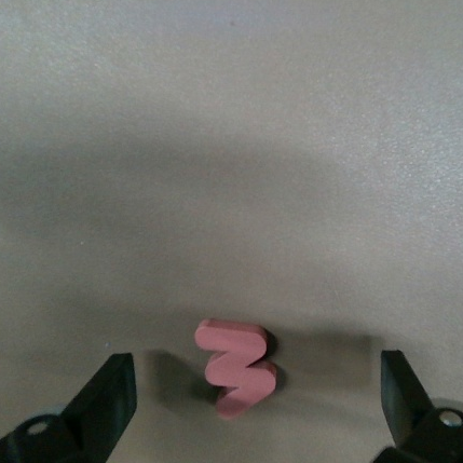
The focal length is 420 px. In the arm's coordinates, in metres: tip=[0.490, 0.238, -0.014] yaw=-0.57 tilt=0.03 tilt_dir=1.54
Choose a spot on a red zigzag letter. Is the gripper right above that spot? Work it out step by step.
Red zigzag letter: at (237, 365)
Spot straight below the gripper: (258, 357)
Error right in the picture ≈ -0.006 m
Error up in the picture ≈ 0.003 m
Picture right, in the arm's axes = (cos(yaw), sin(yaw)) = (cos(-0.57), sin(-0.57)) = (0.842, -0.540)
Picture up, in the arm's axes = (-sin(yaw), cos(yaw)) = (0.540, 0.842)
Move = error right × picture right + error up × picture up = -0.006 × (0.842, -0.540) + 0.003 × (0.540, 0.842) = (-0.003, 0.006) m
Target = tip + move = (0.490, 0.238) + (-0.003, 0.006) = (0.487, 0.244) m
Distance to move = √((-0.003)² + 0.006²) = 0.007 m
Lined up (within 0.02 m)? 0.007 < 0.02, so yes
